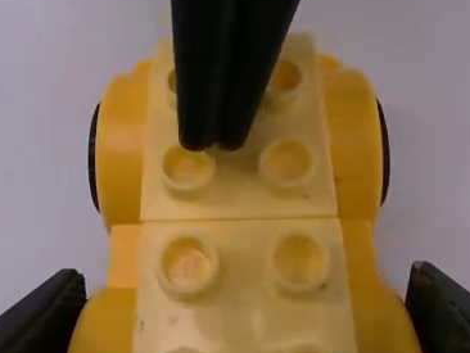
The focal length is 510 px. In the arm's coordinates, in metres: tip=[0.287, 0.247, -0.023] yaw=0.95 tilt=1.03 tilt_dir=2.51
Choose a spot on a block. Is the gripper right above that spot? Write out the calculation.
Block: pixel (244, 327)
Where the gripper would land: (245, 294)
Error right in the picture ≈ 0.000 m
Error up in the picture ≈ -0.010 m
Picture right, in the arm's axes = (cos(yaw), sin(yaw)) = (cos(0.95), sin(0.95)) = (0.582, 0.813)
Picture up, in the arm's axes = (-sin(yaw), cos(yaw)) = (-0.813, 0.582)
Move = error right · picture right + error up · picture up = 0.000 · (0.582, 0.813) + (-0.010) · (-0.813, 0.582) = (0.008, -0.006) m
Target = tip + move = (0.287, 0.247) + (0.008, -0.006) = (0.295, 0.241) m
Length of the move = √(0.008² + (-0.006)²) = 0.010 m
Lined up (within 0.02 m)? 0.010 < 0.02, so yes
